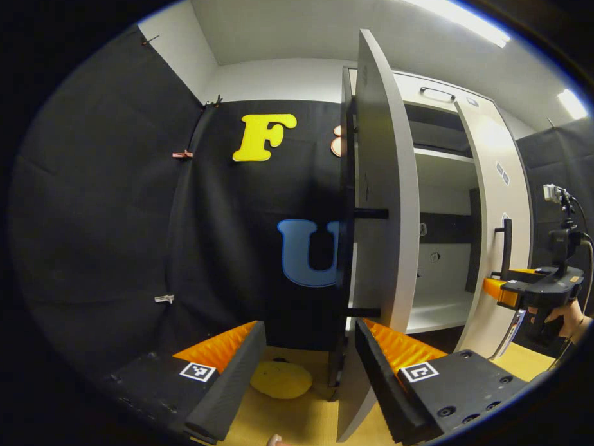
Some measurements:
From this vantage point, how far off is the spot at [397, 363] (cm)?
Depth: 7.4 centimeters.

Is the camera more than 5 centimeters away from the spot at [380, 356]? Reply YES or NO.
YES

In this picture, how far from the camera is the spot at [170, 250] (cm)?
Its depth is about 73.4 centimeters.

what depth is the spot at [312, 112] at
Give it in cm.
89.7 centimeters.

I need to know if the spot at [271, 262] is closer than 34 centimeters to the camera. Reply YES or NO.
NO

